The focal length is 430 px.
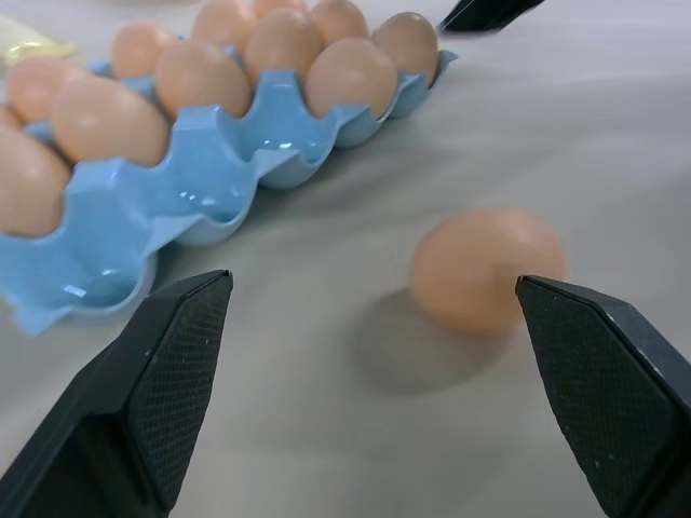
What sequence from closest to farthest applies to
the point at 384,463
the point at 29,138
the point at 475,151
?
the point at 384,463
the point at 29,138
the point at 475,151

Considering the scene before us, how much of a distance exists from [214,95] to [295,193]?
5.6cm

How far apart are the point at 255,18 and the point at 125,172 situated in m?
0.147

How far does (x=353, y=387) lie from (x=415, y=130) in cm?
15.8

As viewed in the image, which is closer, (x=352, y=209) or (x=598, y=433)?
(x=598, y=433)

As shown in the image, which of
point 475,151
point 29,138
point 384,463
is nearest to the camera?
point 384,463

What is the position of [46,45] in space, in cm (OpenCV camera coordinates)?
(-24.3, -17.6, 34.3)

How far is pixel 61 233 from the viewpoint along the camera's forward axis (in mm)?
143

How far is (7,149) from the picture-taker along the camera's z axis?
0.493 ft

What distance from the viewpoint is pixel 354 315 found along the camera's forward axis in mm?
147

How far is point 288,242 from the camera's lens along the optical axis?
0.576 feet

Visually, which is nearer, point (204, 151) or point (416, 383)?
point (416, 383)

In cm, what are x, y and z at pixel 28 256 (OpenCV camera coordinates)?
(-10.8, -0.2, 14.4)

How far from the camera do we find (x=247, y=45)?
22.8 centimetres

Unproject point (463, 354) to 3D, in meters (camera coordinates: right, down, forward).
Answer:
(0.037, 0.029, 0.132)

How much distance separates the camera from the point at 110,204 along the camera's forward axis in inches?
5.97

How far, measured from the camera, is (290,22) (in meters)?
0.229

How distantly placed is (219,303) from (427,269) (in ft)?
0.230

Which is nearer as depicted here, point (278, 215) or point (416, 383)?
point (416, 383)

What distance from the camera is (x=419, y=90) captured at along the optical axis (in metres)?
0.227

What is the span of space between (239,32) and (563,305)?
0.235m

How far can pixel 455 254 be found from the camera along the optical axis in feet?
0.427

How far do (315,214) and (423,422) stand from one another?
0.334 feet
